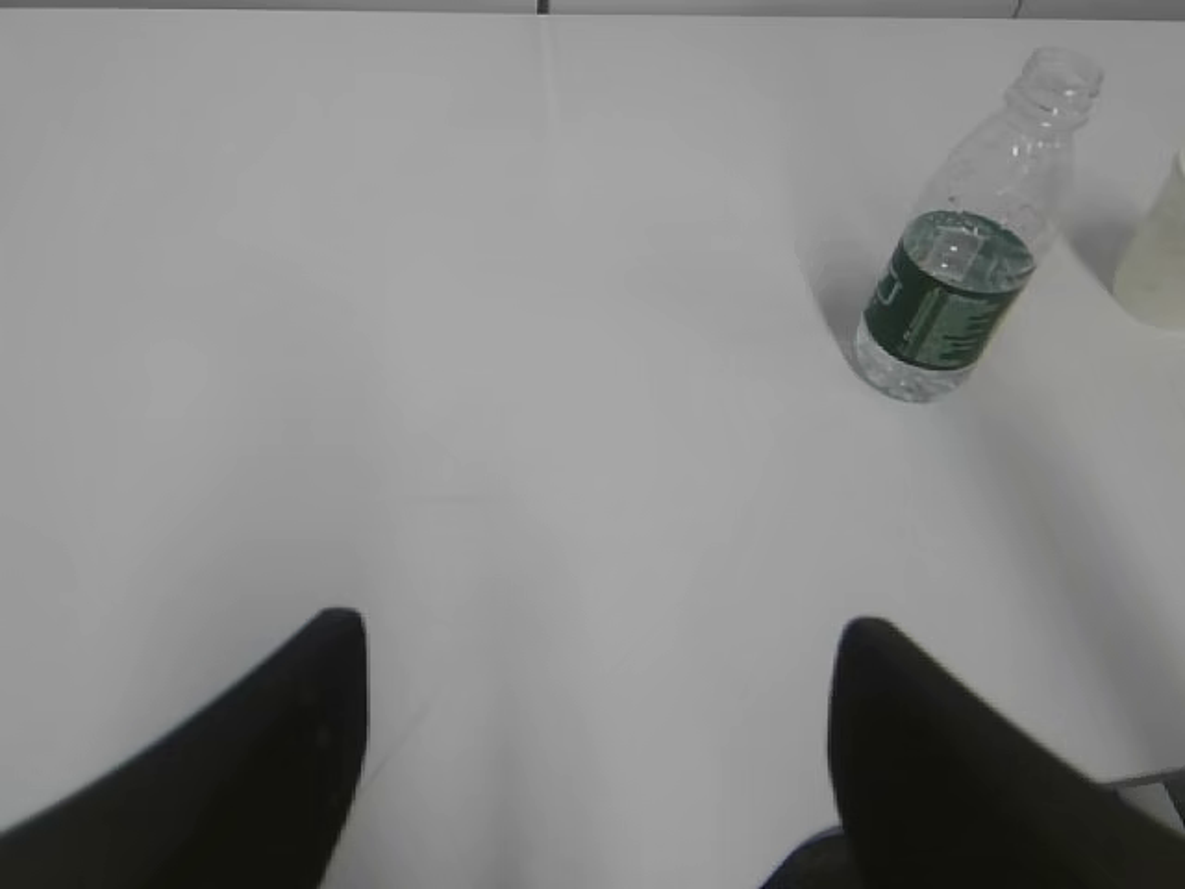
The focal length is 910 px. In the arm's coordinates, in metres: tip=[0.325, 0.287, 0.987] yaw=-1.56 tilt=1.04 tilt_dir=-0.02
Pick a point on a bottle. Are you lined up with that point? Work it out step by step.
Bottle: at (967, 239)
Spot straight below the gripper: below the picture
Error right in the picture ≈ 0.169 m
Error up in the picture ≈ 0.265 m
Picture right, in the arm's axes = (cos(yaw), sin(yaw)) = (cos(-1.56), sin(-1.56)) = (0.011, -1.000)
Picture up, in the arm's axes = (-sin(yaw), cos(yaw)) = (1.000, 0.011)
Move = error right * picture right + error up * picture up = 0.169 * (0.011, -1.000) + 0.265 * (1.000, 0.011) = (0.267, -0.166) m
New position = tip + move = (0.325, 0.287) + (0.267, -0.166) = (0.592, 0.121) m
Distance to move = sqrt(0.267^2 + (-0.166)^2) = 0.314 m
Lined up (within 0.02 m)? 0.314 >= 0.02, so no
